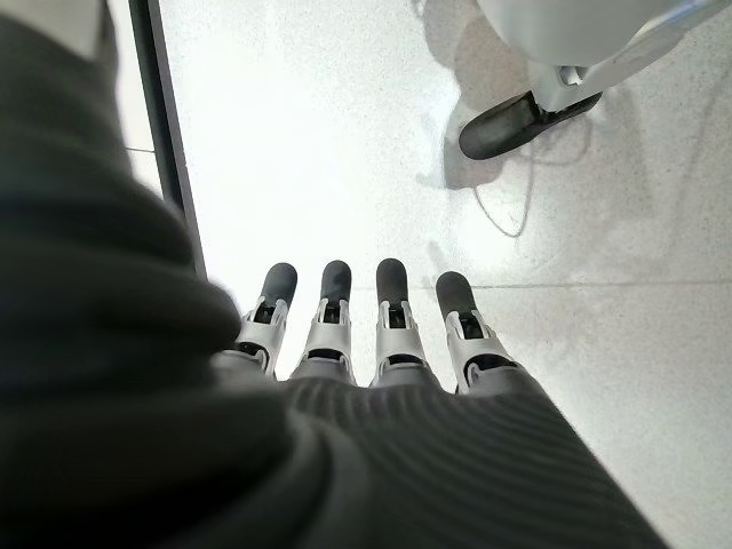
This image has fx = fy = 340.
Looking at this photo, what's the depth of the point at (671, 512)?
approx. 21.5 inches
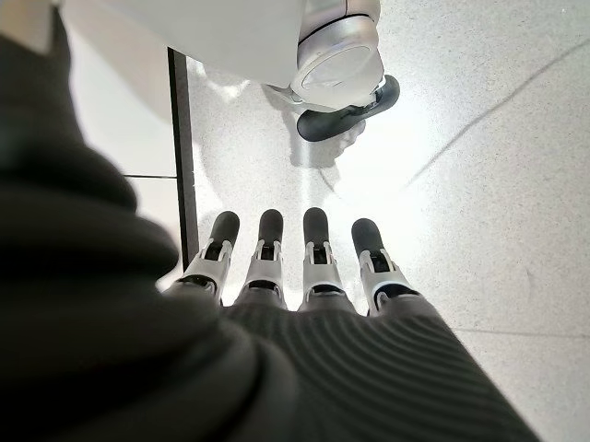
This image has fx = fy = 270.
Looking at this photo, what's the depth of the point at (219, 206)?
approx. 23.7 inches
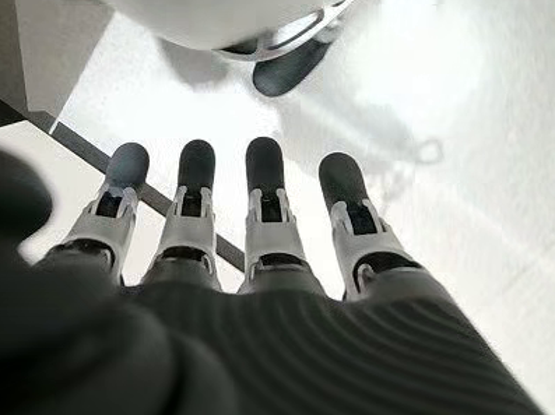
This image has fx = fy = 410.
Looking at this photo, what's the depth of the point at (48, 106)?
approx. 23.9 inches
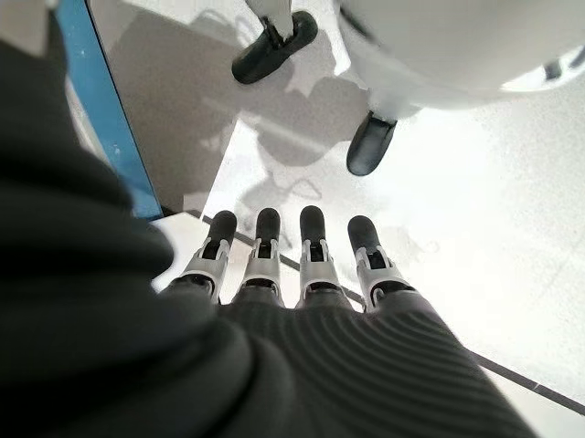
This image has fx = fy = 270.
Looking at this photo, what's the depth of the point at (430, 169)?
approx. 20.7 inches
